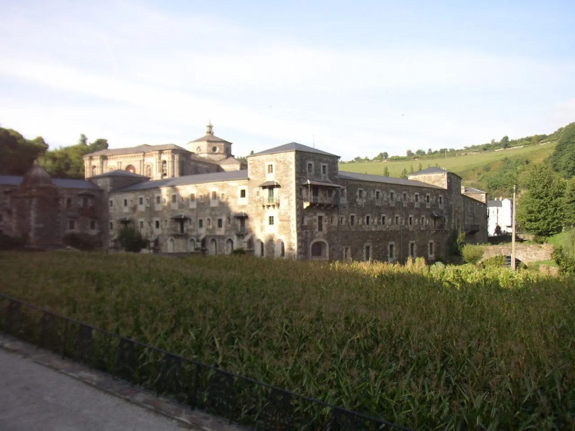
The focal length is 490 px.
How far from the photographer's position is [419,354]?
8.86 meters

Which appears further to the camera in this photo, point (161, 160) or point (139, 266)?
point (161, 160)

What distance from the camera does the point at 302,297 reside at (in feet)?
46.7

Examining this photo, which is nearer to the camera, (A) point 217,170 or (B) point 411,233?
(B) point 411,233

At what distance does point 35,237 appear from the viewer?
33406mm

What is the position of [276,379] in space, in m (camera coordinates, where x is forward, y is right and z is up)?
(8.13, -0.18, -2.74)

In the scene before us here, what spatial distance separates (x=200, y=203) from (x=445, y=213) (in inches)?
1019

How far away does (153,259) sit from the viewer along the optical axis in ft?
81.5

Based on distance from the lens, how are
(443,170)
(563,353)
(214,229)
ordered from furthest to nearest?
(443,170), (214,229), (563,353)

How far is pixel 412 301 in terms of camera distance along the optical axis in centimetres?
1366

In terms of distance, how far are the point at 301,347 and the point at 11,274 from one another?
40.9 ft

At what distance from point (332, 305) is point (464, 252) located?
37.5 m

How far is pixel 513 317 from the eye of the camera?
38.0ft

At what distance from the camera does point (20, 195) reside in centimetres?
3359

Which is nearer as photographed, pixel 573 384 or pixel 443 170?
pixel 573 384

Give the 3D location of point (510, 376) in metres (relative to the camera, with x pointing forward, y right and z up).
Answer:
(7.66, 3.52, -2.54)

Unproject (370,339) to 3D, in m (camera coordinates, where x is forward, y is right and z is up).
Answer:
(10.00, 1.71, -2.56)

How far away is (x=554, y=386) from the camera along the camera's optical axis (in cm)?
772

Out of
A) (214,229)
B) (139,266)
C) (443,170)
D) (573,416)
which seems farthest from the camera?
(443,170)

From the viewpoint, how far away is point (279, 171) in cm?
3694

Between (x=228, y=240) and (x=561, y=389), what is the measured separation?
33.5 metres

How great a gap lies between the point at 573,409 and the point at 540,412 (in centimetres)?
145

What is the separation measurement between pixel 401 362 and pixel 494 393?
1498 millimetres
